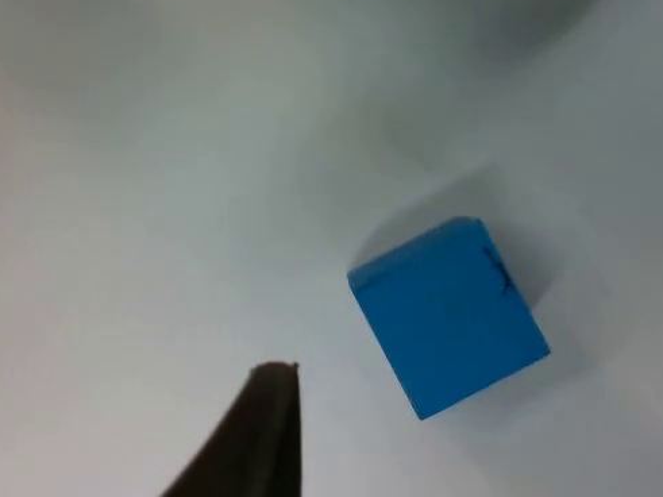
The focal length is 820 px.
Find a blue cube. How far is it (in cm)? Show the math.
Position in the image: (447, 314)
Edges: (382, 348), (511, 281)
Size in pixels = √((511 − 382)² + (348 − 281)²) = 145 px
True size ≈ 4.8 cm
Distance = focal length × true size ÷ size in pixels = 820 × 4.8 ÷ 145 = 27.1 cm
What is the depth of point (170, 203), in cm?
31.4
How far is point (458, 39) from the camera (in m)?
0.316
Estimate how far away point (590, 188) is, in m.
0.315
